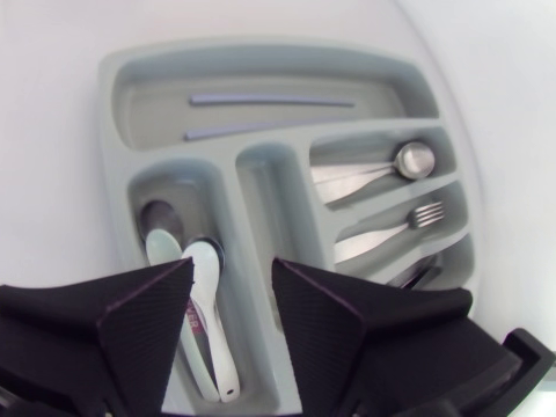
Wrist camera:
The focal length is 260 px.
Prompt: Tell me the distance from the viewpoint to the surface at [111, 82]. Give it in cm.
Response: 12.9 centimeters.

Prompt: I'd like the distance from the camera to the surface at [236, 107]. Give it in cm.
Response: 20.0 centimeters.

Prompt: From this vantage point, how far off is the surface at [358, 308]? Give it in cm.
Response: 6.2 centimeters.

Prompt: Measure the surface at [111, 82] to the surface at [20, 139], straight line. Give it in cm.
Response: 9.0 centimeters.

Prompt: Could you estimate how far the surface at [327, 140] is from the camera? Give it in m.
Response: 0.180 meters.

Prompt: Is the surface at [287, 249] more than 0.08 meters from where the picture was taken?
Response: Yes.

